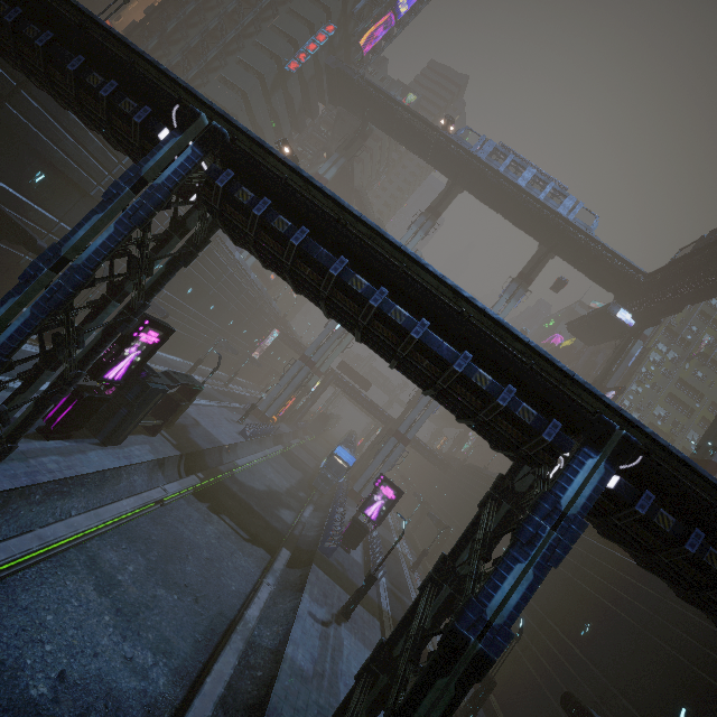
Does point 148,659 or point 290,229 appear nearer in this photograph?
point 290,229

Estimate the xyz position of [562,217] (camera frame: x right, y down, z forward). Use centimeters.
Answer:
(2449, -1684, 4294)

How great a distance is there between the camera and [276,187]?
31.4 ft

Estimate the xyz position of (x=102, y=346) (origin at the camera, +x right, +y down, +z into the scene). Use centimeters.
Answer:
(-838, -39, 1174)

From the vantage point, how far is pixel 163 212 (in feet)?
90.0

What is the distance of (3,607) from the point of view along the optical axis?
356 inches

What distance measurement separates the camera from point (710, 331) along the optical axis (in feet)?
192

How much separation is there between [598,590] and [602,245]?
37223mm

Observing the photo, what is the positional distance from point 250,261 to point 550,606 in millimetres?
47429

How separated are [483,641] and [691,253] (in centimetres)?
4509

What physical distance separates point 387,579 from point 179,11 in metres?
60.9

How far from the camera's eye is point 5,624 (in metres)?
8.76

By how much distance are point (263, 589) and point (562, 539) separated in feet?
43.8

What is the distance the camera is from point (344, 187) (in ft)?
211

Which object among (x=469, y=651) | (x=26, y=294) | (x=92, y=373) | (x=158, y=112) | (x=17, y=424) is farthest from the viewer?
(x=92, y=373)

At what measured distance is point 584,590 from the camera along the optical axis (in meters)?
22.6

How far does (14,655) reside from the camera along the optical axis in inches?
329

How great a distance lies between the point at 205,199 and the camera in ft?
34.4

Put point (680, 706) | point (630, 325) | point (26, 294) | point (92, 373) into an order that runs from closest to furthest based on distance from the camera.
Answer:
point (26, 294), point (92, 373), point (680, 706), point (630, 325)

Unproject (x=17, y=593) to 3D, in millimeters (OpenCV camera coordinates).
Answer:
(-9092, 6255, 9555)

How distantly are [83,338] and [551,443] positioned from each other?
13483 millimetres

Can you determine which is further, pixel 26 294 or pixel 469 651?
pixel 26 294

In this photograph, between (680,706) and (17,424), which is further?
(680,706)
